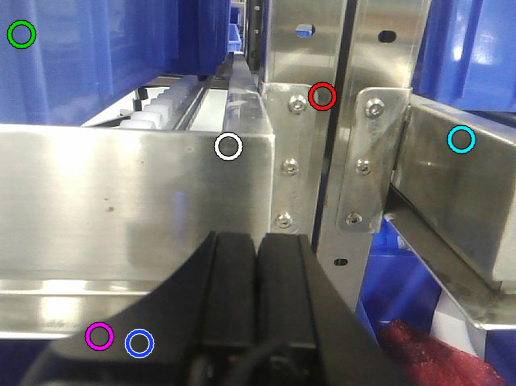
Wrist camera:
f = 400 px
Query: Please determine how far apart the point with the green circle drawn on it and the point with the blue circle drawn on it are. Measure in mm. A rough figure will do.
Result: The point with the blue circle drawn on it lies at a distance from the point with the green circle drawn on it of about 165 mm.
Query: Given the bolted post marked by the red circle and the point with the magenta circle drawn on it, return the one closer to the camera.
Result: Of the bolted post marked by the red circle and the point with the magenta circle drawn on it, the shallower in depth is the point with the magenta circle drawn on it.
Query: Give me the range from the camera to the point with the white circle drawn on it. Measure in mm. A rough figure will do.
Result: The camera sees the point with the white circle drawn on it at a depth of 156 mm.
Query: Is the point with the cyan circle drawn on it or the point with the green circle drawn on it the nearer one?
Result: Between the point with the cyan circle drawn on it and the point with the green circle drawn on it, the one closer to the camera is the point with the green circle drawn on it.
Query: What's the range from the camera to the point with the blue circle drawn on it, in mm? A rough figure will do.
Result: The estimated depth of the point with the blue circle drawn on it from the camera is 62 mm.
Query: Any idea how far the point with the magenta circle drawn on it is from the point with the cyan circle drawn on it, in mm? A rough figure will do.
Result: The 3D distance between the point with the magenta circle drawn on it and the point with the cyan circle drawn on it comes to 240 mm.
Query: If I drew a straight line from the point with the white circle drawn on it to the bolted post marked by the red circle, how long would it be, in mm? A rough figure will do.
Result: The straight-line distance between the point with the white circle drawn on it and the bolted post marked by the red circle is 144 mm.
